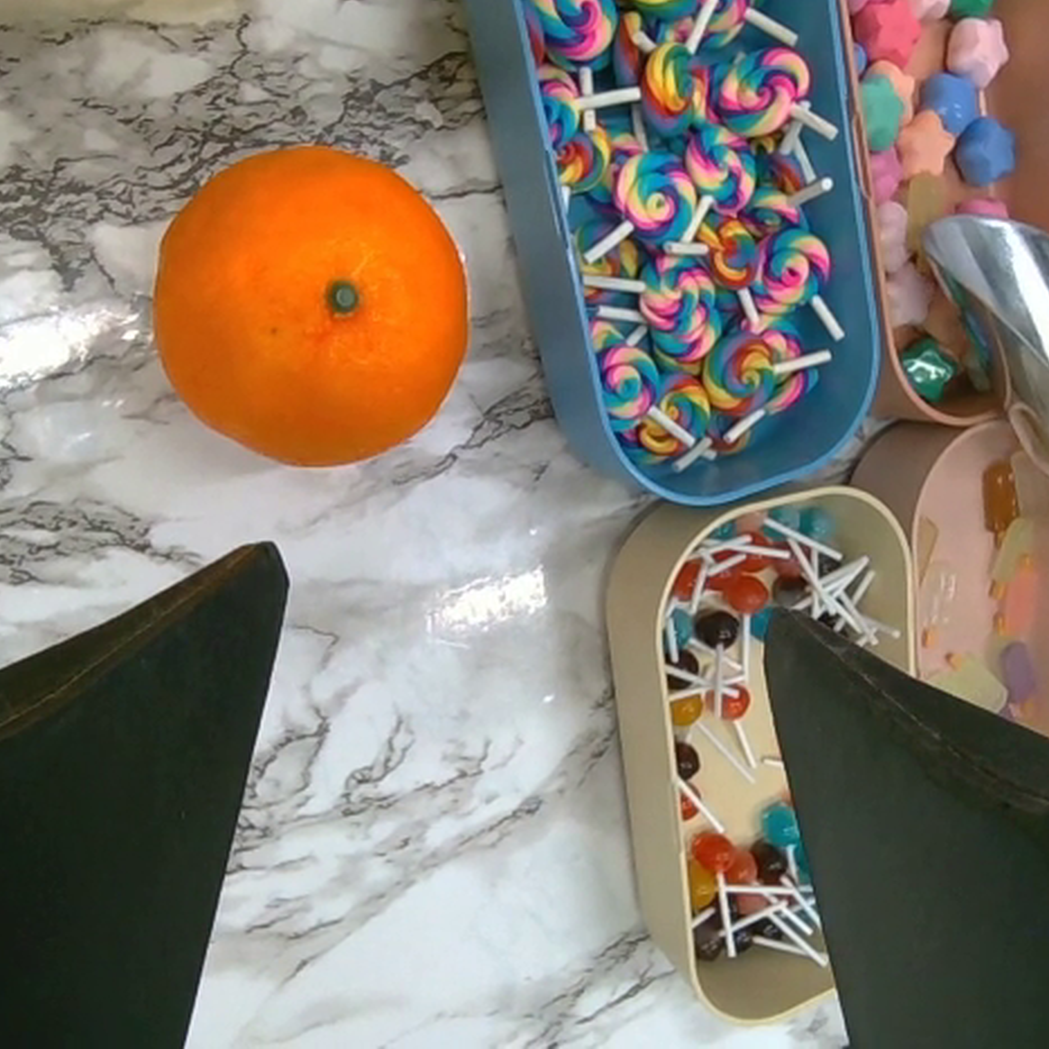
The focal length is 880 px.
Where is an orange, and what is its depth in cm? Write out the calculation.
Position in the image: (311, 290)
Endpoints: (311, 147), (311, 463)
Apparent size = 463 - 147 = 316 px
Physical size: about 7.2 cm
Distance from the camera = focal length * physical size / apparent size = 880 * 7.2 / 316 = 20.1 cm
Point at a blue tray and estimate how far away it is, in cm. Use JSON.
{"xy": [800, 441], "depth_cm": 29.1}
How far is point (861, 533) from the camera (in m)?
0.307
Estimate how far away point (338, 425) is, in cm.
19.9
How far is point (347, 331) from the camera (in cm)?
19.0
